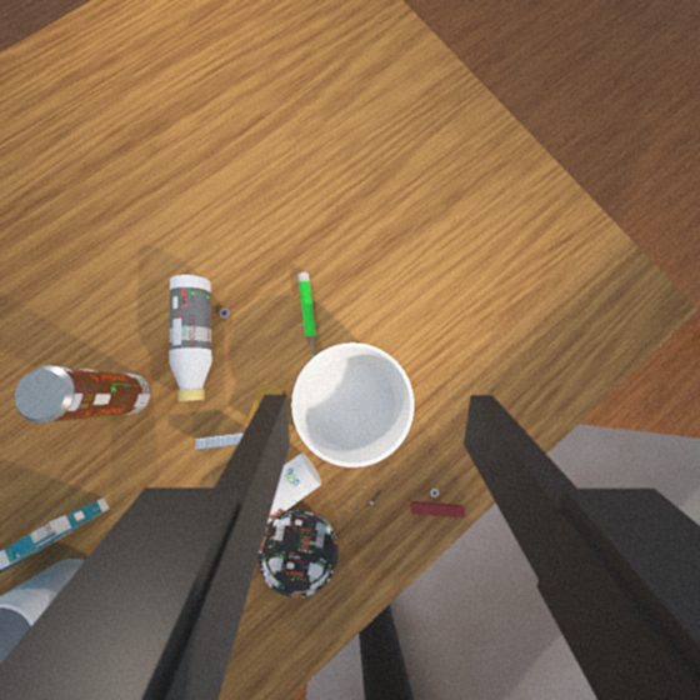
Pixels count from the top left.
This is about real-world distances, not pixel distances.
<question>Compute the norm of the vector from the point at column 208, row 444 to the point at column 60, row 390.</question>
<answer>15cm</answer>
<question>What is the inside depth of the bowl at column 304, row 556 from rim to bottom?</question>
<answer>2cm</answer>
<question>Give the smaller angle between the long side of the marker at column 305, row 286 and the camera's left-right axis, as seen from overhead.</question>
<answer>82°</answer>
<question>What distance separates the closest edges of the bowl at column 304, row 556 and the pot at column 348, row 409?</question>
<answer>7cm</answer>
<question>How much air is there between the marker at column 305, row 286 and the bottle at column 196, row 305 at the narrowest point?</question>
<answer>12cm</answer>
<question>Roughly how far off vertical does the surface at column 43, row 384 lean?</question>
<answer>90°</answer>
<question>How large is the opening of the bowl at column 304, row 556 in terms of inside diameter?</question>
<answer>9cm</answer>
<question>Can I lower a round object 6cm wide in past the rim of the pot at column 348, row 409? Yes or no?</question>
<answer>Yes</answer>
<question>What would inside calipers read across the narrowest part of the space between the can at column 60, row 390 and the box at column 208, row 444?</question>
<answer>9cm</answer>
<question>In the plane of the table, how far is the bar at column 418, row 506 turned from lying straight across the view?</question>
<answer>5°</answer>
